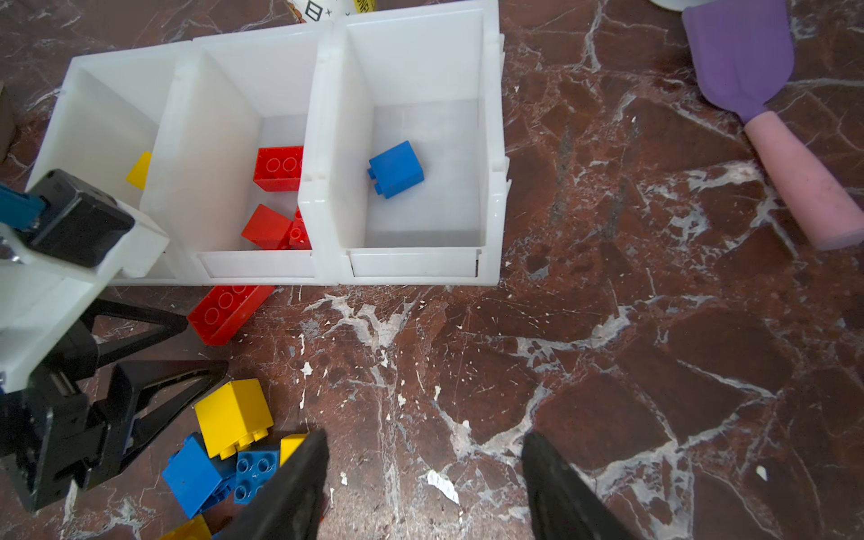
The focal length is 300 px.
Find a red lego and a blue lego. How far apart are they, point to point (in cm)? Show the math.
Red lego: pixel (226, 308), depth ≈ 25.0 cm
Blue lego: pixel (397, 171), depth ≈ 26.1 cm
Difference in the image plane ≈ 17.7 cm
Depth difference = 26.1 − 25.0 = 1.1 cm
Distance = √(difference in the image plane² + depth difference²) = √(17.7² + 1.1²) = 17.7 cm
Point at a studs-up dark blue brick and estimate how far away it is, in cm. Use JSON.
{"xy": [256, 464], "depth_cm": 21.8}
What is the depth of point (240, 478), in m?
0.220
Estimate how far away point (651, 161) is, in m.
0.249
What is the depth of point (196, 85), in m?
0.237
